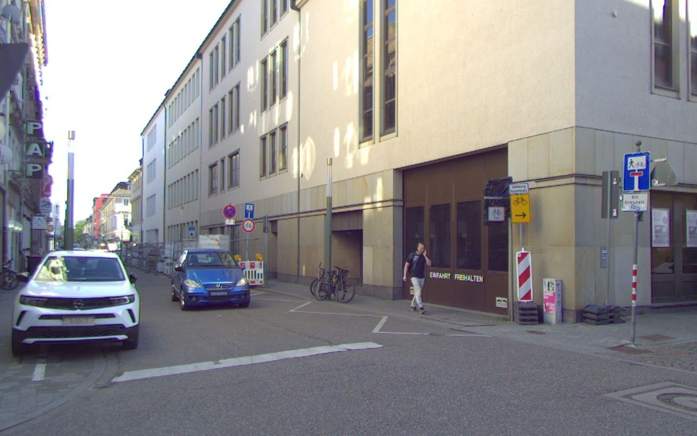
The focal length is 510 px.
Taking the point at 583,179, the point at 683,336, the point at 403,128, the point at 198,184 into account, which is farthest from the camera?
the point at 198,184

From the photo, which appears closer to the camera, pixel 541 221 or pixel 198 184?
pixel 541 221

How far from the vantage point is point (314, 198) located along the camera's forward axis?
21.4 metres

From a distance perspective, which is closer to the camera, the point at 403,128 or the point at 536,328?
the point at 536,328

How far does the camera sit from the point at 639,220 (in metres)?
11.8

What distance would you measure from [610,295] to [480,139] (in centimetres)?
468

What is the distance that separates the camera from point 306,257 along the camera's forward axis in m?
22.1

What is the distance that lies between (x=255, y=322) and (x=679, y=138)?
10.8 metres

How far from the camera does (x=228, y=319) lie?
1079cm

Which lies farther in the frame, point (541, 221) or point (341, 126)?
point (341, 126)

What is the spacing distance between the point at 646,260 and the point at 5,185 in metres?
22.6

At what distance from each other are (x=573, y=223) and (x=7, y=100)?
21743mm

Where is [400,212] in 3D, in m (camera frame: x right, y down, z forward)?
(1.71, -0.17, 16.81)

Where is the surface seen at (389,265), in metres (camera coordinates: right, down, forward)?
(1.34, 1.49, 16.57)

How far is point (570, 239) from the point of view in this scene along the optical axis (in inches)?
426

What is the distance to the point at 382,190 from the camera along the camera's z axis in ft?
55.8

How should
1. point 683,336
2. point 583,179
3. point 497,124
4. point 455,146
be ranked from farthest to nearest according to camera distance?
1. point 455,146
2. point 497,124
3. point 583,179
4. point 683,336

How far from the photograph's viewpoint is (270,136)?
87.0 ft

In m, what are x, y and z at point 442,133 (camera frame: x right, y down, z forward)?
(2.64, -2.26, 14.36)

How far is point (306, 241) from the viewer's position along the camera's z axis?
22.0m

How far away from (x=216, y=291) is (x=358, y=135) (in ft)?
26.6

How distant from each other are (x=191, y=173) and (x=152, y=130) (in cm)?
2139

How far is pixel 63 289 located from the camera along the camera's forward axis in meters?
7.36
